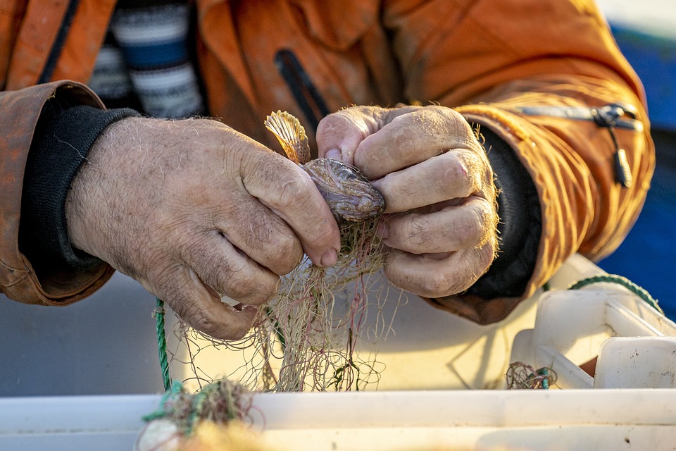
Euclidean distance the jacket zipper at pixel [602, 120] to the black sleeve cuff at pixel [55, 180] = 32.3cm
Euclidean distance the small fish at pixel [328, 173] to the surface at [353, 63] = 23.1cm
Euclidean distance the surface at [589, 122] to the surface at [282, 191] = 24.2cm
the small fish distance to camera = 42.9cm
